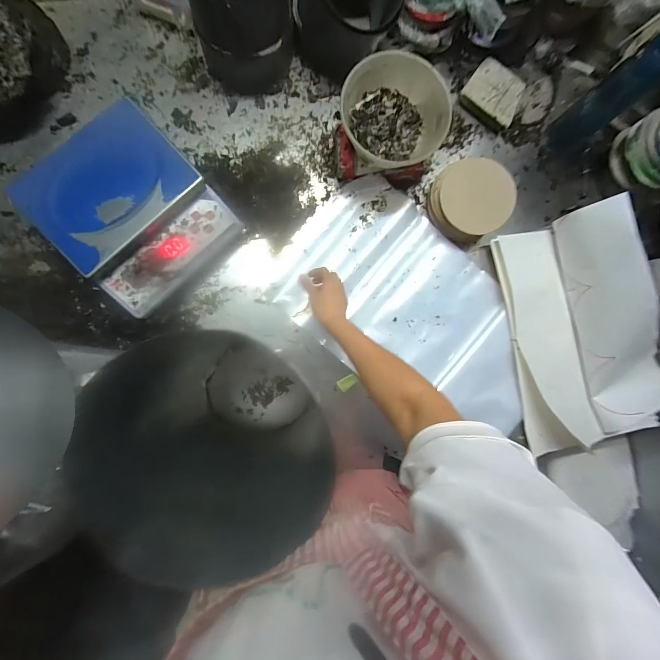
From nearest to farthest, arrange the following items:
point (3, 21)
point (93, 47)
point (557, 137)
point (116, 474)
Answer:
point (116, 474)
point (3, 21)
point (93, 47)
point (557, 137)

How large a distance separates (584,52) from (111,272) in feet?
3.681

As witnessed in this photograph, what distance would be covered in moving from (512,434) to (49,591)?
35.22 inches

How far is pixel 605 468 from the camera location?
1.059 m

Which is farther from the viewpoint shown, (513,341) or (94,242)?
(513,341)

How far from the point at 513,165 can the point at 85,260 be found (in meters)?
0.909

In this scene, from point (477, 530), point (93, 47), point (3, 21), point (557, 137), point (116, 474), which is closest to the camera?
point (477, 530)

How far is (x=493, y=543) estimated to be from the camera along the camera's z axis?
20.8 cm

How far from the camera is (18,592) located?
50.0 centimetres

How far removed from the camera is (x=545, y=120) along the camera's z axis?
80.8 centimetres

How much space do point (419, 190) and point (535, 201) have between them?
27.4cm

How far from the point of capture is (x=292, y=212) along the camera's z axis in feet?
2.466

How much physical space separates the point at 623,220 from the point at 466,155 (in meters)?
0.336

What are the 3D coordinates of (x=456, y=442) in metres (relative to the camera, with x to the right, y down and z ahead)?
(0.122, 0.109, 0.332)

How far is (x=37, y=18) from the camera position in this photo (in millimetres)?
661

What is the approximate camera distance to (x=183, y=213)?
648mm

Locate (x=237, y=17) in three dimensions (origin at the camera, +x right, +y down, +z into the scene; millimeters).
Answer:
(-158, -531, 586)

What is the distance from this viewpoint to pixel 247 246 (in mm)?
738

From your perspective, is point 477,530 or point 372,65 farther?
point 372,65

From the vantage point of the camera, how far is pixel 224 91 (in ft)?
2.436

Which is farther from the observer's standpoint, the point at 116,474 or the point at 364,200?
the point at 364,200

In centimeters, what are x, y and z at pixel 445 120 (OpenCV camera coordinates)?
(21.2, -38.4, 63.0)

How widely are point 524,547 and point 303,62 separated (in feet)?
3.009
